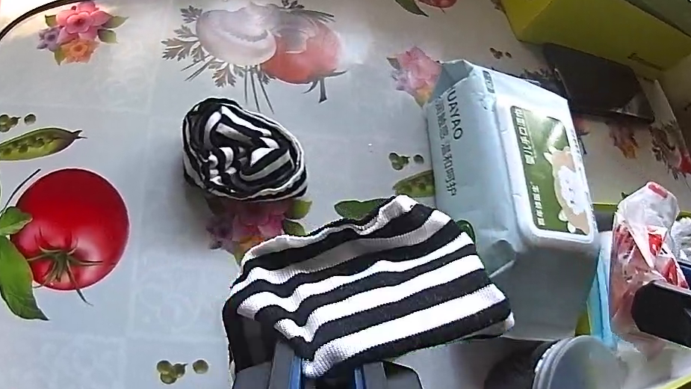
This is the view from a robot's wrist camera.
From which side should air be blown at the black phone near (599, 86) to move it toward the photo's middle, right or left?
right
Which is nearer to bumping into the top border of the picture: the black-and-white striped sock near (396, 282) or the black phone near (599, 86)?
the black phone
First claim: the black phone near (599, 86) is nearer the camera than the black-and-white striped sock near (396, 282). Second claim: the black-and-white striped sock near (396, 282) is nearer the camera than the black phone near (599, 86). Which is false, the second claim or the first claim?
the first claim
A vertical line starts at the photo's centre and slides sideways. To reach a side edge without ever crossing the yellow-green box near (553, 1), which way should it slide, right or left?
left
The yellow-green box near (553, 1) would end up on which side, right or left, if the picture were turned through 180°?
left
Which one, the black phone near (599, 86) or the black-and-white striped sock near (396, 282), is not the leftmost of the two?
the black phone
